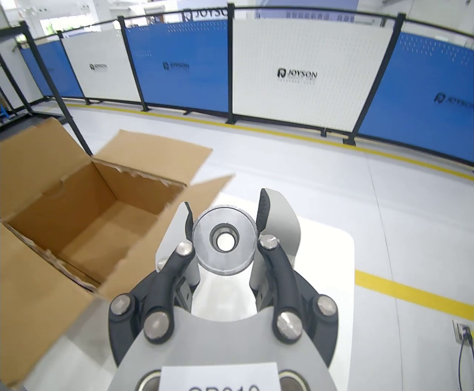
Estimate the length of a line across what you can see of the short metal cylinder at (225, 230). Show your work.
Real span ≈ 4.2 cm
Endpoints: (220, 275), (228, 205)
Span in pixels = √((228 - 220)² + (275 - 205)²) = 70 px
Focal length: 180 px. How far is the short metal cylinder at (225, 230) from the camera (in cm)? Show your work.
Distance = focal length · real span / span in pixels = 180 · 4.2 / 70 = 10.8 cm
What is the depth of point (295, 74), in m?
1.97
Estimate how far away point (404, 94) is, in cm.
169.9
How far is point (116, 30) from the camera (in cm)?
217.5
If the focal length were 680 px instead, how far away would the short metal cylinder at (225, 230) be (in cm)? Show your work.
Distance = focal length · real span / span in pixels = 680 · 4.2 / 70 = 40.8 cm
